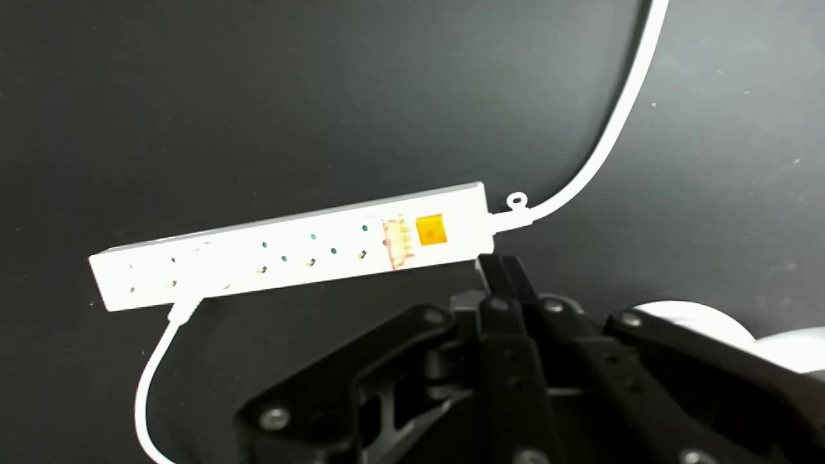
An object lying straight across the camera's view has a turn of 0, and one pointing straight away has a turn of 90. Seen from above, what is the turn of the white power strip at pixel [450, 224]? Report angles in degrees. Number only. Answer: 12
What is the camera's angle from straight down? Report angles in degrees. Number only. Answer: 18
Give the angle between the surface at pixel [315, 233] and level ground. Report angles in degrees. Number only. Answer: 3
